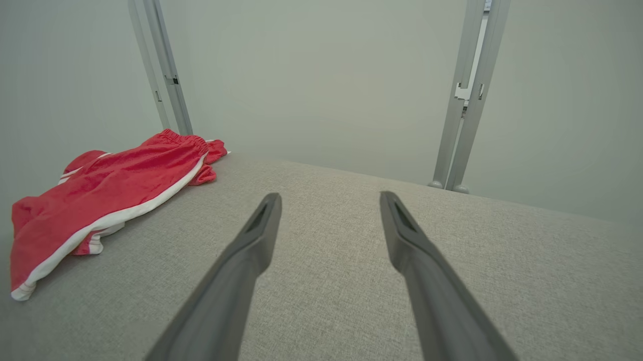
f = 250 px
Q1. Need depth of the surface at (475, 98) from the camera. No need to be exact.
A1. Estimated at 23 inches.

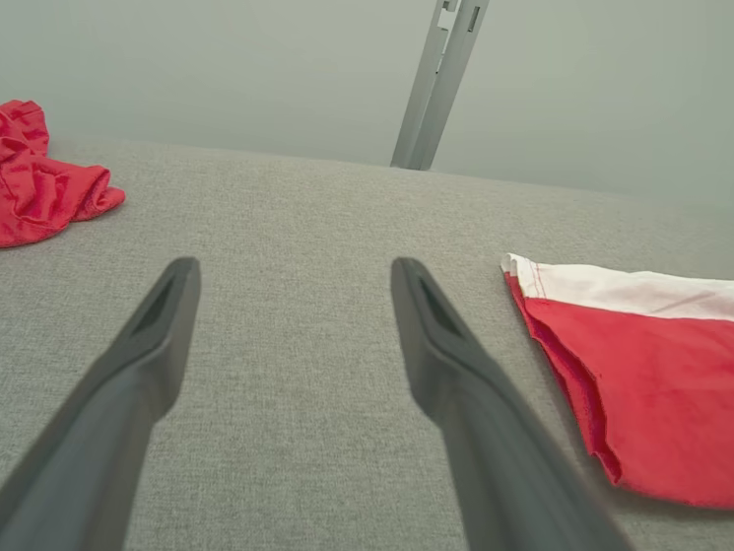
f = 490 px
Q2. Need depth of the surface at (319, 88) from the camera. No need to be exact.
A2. Estimated at 28 inches.

